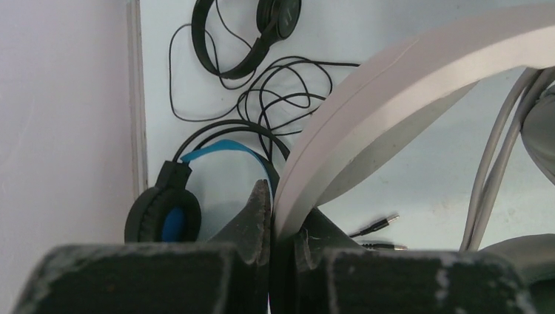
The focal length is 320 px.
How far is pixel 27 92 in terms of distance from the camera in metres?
0.433

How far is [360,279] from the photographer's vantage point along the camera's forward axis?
33 millimetres

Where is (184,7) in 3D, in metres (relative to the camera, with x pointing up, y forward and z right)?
(0.244, 0.517, -0.151)

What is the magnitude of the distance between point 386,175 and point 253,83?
0.707 feet

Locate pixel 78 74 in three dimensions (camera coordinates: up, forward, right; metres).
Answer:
(0.130, 0.507, -0.313)

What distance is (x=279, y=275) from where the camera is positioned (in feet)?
0.312

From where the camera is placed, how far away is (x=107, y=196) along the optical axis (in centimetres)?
51.1

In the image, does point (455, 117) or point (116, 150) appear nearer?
point (455, 117)

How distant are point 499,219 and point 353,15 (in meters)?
0.294

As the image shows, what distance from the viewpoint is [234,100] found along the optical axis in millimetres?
454

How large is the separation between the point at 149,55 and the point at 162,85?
2.57 inches

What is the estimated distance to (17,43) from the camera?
433mm

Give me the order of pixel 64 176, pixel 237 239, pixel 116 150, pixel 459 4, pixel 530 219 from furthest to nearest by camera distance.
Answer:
pixel 116 150 > pixel 64 176 > pixel 459 4 > pixel 530 219 > pixel 237 239

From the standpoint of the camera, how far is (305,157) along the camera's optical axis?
92mm

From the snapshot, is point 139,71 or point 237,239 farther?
point 139,71

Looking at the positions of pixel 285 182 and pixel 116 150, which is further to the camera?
pixel 116 150

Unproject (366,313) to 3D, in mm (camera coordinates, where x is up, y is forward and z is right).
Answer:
(-15, 31, 9)

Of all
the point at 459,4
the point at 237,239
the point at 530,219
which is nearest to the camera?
the point at 237,239

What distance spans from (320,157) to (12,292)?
0.454 m

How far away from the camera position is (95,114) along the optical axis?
20.45 inches

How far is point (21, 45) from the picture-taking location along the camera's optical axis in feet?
1.432

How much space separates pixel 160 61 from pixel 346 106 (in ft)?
1.637

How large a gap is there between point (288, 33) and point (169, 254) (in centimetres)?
42.6
